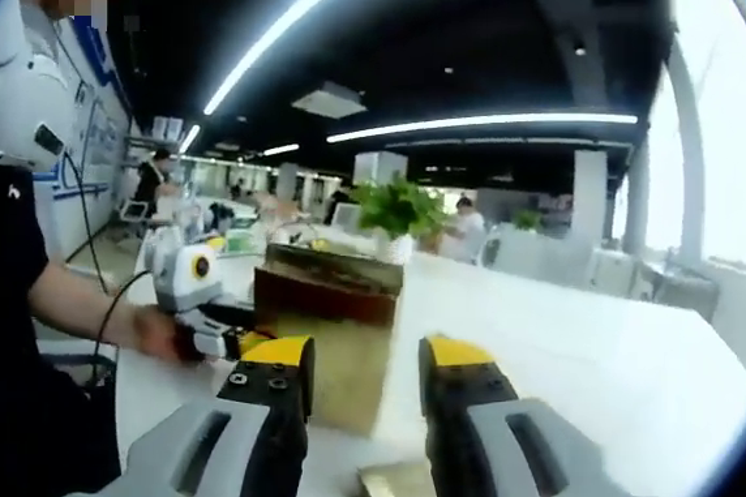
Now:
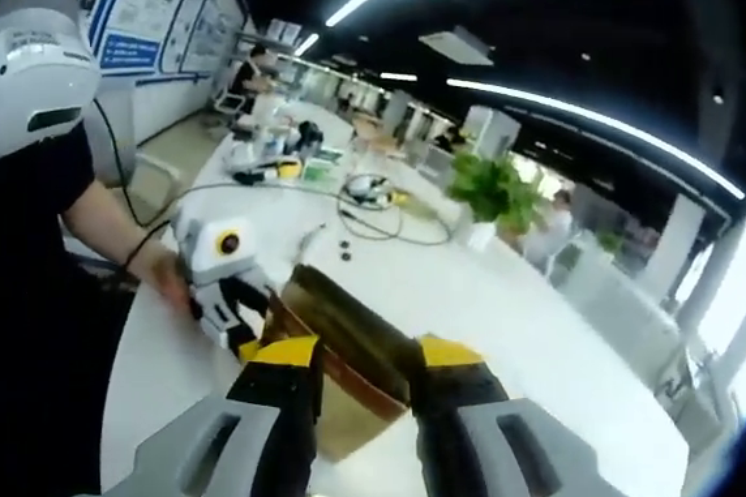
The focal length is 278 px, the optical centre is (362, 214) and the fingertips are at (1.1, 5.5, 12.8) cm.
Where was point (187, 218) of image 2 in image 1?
[160, 253]
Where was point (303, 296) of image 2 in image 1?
[287, 268]
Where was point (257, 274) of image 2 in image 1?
[228, 298]
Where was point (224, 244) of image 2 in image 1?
[198, 267]
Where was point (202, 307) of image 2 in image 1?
[193, 326]
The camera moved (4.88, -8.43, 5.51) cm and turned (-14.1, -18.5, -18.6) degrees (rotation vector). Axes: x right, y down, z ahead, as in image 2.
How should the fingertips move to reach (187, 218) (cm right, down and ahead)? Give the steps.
Same point in image 1: (160, 253)
Lens distortion: too large to triangulate
Depth by eye ~ 22.9 cm
Right of the camera ~ -16.9 cm
Down from the camera ~ 0.4 cm
Offset = (right, down, depth) - fingertips = (-16.9, 0.4, 22.9) - (1.1, 5.5, 12.8) = (-18.0, -5.1, 10.1) cm
Between the fingers? no
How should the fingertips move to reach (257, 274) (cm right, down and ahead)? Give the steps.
Same point in image 1: (228, 298)
Lens distortion: noticeable, but triangulation still works here
With the camera's turn undone = (228, 298) rotated by (14.1, 18.5, 18.6) degrees = (321, 196)
Shift in y = 196 - 274 = -78 px
Pixels from centre = 196 - 214 = -18 px
Depth = (focal length * move down - pixels from centre * move ahead) / shift = (278 * (-8.43) - (-18) * 5.51) / (-78) = (-2343.54 - (-99.18)) / (-78) = -2244.36 / (-78) = 28.8 cm
Right of the camera ~ -11.6 cm
Down from the camera ~ 6.7 cm
Offset = (right, down, depth) - fingertips = (-11.6, 6.7, 28.8) - (1.1, 5.5, 12.8) = (-12.7, 1.2, 16.0) cm
Between the fingers? no
